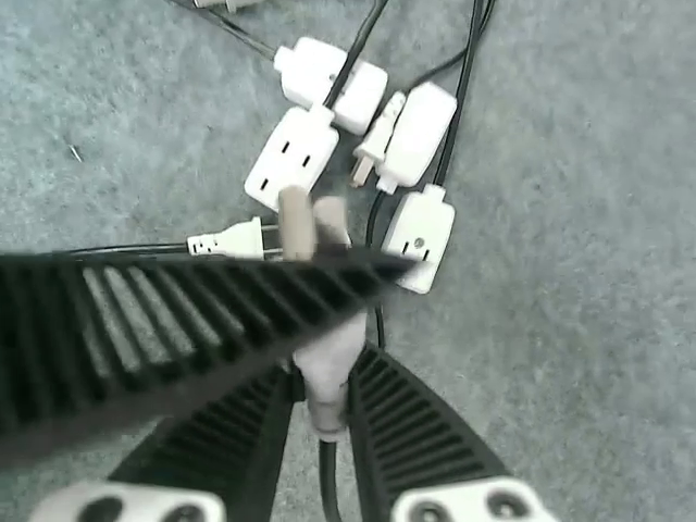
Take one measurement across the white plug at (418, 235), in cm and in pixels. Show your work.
True span ≈ 3.3 cm
Edge pixels: (389, 225), (446, 246)
Span in the image = √((446 − 389)² + (246 − 225)²) = 61 px
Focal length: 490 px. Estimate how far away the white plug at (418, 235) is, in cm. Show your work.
Distance = focal length × true span ÷ span in the image = 490 × 3.3 ÷ 61 = 26.5 cm
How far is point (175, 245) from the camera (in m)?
0.258
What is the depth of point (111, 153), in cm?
25.5
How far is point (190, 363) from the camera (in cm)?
7.6
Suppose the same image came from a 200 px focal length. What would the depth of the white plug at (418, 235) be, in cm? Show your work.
Distance = focal length × true span ÷ span in the image = 200 × 3.3 ÷ 61 = 10.8 cm
